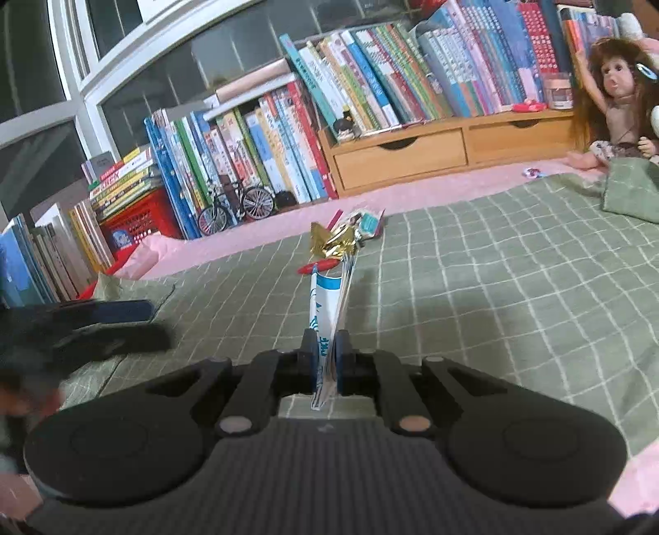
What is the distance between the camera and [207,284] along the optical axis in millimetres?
395

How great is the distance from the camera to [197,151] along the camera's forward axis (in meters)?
0.565

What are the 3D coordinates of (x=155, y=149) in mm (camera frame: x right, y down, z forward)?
(-362, -238, 541)

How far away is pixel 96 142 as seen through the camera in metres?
0.752

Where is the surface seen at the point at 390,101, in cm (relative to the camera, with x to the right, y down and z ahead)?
(12.0, -30.3, 51.1)

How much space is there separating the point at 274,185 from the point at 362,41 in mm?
346

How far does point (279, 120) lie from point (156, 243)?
1.235 feet

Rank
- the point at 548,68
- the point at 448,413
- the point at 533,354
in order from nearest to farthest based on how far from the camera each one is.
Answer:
the point at 448,413
the point at 533,354
the point at 548,68

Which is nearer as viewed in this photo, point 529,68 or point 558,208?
point 558,208

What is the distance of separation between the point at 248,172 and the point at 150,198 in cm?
22.5

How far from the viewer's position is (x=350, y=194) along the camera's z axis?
0.550 metres

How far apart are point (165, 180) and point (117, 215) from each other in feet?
0.562

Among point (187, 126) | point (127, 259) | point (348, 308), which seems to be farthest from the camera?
point (127, 259)

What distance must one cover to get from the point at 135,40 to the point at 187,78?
8.72 inches

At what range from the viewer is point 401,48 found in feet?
1.483

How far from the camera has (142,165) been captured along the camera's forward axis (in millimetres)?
554

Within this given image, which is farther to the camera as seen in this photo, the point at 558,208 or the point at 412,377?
the point at 558,208

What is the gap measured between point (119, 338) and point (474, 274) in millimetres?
266

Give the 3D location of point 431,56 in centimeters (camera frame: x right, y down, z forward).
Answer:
(18.4, -36.2, 42.7)

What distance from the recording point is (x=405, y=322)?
8.91 inches

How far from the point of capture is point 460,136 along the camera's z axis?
463 millimetres

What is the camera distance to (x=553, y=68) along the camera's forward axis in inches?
14.34

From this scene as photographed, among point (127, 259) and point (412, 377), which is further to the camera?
point (127, 259)
